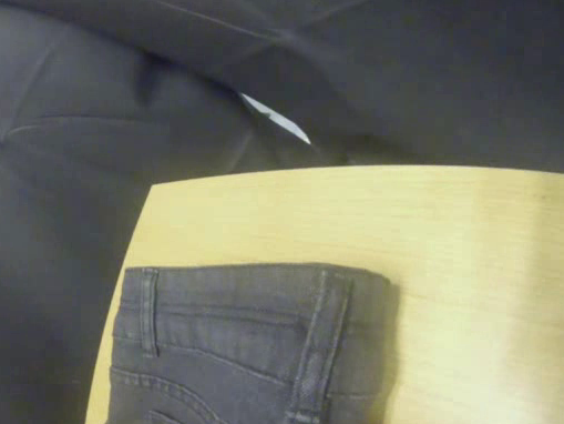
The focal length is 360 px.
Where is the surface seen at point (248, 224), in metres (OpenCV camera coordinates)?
(-0.023, 0.010, 0.248)

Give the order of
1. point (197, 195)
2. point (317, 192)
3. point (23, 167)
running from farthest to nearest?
point (23, 167) → point (197, 195) → point (317, 192)

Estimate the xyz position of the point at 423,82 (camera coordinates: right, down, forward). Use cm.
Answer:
(16.2, -18.3, 37.3)

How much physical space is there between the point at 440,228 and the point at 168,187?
31.4 centimetres

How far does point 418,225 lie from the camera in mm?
157

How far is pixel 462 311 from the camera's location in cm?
12.3

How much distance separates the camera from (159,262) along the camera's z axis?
12.71 inches

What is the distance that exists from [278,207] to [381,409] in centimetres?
15.3

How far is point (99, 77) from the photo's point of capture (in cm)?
45.7

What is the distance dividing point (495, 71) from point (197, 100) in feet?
1.478

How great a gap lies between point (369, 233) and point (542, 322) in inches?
3.79

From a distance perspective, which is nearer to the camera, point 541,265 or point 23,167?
point 541,265

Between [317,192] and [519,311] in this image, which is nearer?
[519,311]

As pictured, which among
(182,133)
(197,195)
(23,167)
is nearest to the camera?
(197,195)

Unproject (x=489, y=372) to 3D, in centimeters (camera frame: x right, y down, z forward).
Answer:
(7.9, 6.2, 10.2)

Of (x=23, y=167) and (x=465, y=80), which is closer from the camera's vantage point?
(x=465, y=80)

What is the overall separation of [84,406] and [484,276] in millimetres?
588

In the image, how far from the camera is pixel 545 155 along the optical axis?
37.5 centimetres

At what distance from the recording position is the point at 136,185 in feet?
1.757

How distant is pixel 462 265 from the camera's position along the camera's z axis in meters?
0.133

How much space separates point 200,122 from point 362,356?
551 mm

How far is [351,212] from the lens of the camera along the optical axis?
18.9 centimetres

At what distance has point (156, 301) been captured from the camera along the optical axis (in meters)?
0.189
